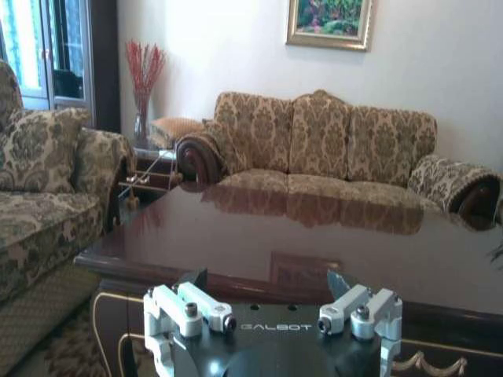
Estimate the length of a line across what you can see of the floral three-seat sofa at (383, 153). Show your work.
True size ~ 201.1 cm
Edge pixels: (203, 129), (484, 167)
Size in pixels = sqrt((484 - 203)**2 + (167 - 129)**2) = 284 px
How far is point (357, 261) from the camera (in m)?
0.837
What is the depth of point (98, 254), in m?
0.731
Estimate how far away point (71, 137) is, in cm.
140.2
